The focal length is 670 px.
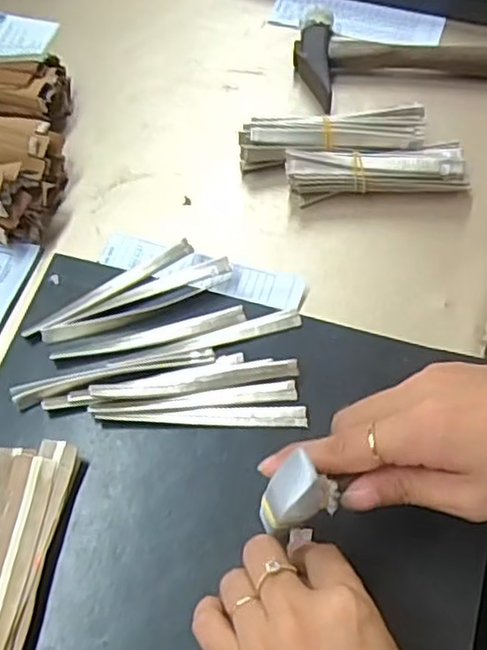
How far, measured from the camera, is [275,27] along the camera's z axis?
591mm

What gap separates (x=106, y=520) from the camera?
0.366 metres

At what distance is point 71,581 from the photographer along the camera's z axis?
35.0cm

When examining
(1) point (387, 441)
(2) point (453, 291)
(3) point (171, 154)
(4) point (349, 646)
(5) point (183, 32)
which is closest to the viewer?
(4) point (349, 646)

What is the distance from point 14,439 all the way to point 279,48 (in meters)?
0.383

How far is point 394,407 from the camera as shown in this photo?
302 mm

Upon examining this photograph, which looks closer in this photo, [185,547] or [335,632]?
[335,632]

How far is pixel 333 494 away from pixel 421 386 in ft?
0.210

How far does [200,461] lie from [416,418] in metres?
0.142

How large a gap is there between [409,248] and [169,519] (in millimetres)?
251

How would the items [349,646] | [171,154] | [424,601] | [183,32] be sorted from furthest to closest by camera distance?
[183,32]
[171,154]
[424,601]
[349,646]

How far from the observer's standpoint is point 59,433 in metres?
0.391

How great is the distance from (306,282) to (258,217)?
70 millimetres

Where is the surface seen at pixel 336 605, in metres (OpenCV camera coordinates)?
(0.038, 0.114, 0.267)

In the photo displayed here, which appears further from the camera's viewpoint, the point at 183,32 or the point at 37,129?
the point at 183,32

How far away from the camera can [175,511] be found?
14.48 inches

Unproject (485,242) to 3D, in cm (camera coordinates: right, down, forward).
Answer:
(17.0, -5.7, 48.3)

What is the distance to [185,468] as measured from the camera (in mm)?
380

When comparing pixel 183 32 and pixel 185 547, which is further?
pixel 183 32

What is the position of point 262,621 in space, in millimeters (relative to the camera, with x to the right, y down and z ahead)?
(8, 127, 279)

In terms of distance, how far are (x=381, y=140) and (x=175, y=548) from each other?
1.047 feet

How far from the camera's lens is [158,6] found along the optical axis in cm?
60.1

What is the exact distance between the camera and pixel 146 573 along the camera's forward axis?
1.154ft
